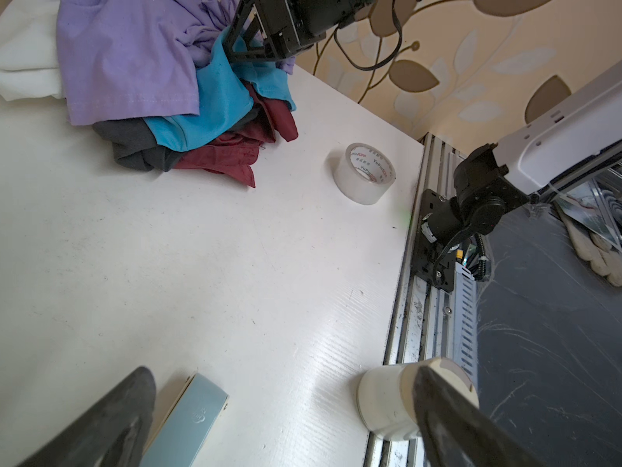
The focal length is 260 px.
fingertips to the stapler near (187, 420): left 7 cm, down 12 cm and forward 6 cm
